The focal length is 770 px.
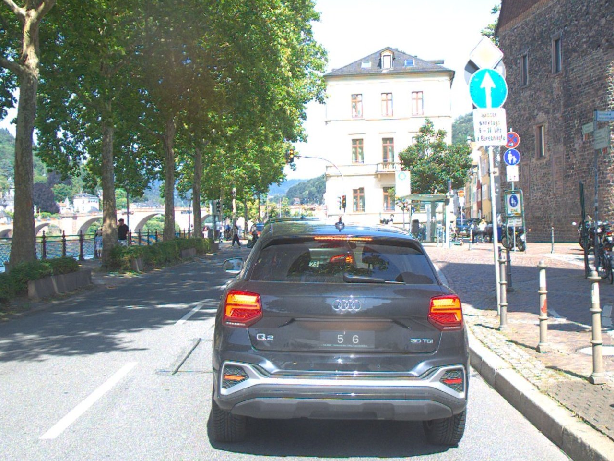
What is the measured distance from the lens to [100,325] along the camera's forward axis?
12144 mm

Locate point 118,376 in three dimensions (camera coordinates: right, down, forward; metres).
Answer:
(-1.88, 1.39, 7.78)

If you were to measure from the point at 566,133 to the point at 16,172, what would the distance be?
1359 inches

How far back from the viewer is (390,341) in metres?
5.16

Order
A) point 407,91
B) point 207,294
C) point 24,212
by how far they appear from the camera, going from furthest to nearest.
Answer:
1. point 407,91
2. point 24,212
3. point 207,294

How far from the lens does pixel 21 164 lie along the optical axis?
61.6ft

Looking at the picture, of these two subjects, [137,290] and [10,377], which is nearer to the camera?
[10,377]

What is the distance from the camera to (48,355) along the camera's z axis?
9499mm

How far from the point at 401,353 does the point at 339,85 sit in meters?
65.5

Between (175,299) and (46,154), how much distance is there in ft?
81.1

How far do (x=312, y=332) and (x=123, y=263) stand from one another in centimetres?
2270

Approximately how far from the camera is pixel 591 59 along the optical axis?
4187 centimetres

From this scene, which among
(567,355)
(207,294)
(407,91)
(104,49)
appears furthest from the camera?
(407,91)

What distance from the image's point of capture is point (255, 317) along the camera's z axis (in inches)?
195

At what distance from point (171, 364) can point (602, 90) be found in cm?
3771

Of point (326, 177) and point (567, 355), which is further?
point (326, 177)

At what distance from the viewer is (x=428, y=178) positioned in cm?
4342

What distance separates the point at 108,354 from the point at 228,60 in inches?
1036

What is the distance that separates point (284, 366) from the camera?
4918 mm

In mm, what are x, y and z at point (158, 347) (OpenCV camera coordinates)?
(-1791, 1346, 9345)

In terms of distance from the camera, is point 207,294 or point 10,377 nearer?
point 10,377

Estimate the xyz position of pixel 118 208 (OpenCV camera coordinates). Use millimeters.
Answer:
(-6694, -758, 27583)

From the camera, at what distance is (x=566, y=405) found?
233 inches
